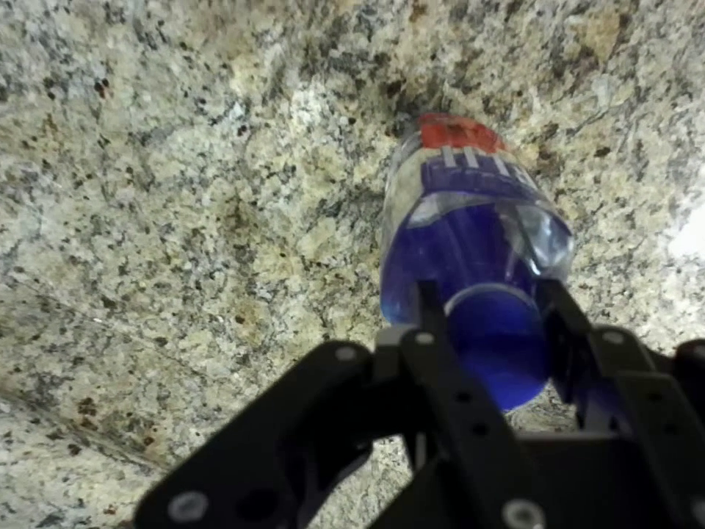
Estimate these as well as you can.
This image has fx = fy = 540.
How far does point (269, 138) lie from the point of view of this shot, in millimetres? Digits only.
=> 304
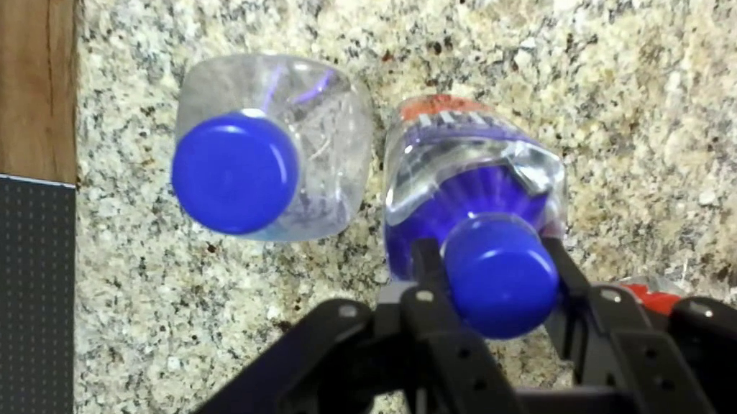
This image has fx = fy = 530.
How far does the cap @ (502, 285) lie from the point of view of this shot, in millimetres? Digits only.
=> 131
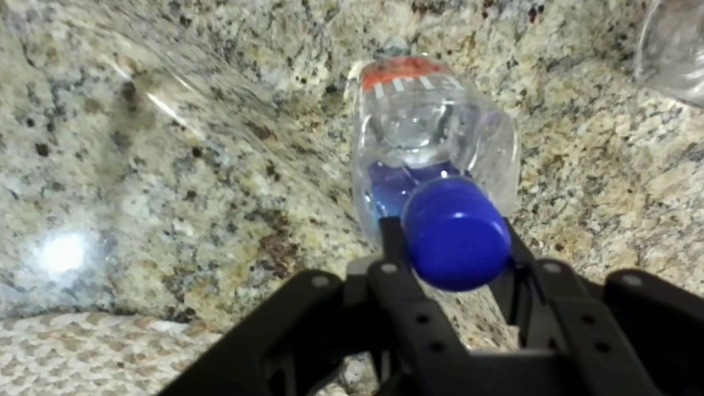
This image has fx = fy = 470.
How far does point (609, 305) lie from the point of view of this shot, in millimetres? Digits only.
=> 116
